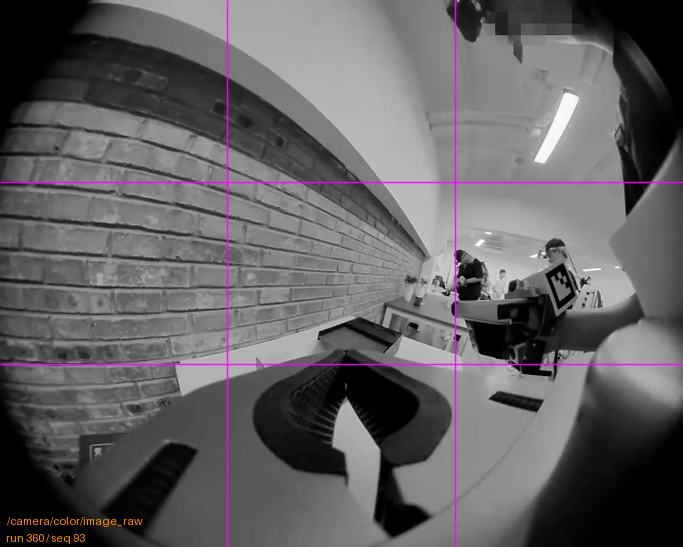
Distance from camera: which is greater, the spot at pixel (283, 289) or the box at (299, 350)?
The spot at pixel (283, 289).
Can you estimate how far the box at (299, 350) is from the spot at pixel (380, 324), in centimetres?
About 114.8 cm.
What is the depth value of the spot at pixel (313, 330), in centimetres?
About 64.9 cm.
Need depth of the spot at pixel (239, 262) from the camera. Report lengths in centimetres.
About 38.0 cm.
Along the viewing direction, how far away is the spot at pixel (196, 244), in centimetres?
About 28.6 cm.
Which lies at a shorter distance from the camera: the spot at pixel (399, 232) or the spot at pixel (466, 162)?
The spot at pixel (399, 232).
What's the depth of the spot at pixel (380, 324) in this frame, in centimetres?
About 143.5 cm.
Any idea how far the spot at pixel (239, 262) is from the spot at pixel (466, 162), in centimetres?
About 349.0 cm.
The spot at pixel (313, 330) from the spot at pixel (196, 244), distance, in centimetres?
About 51.8 cm.
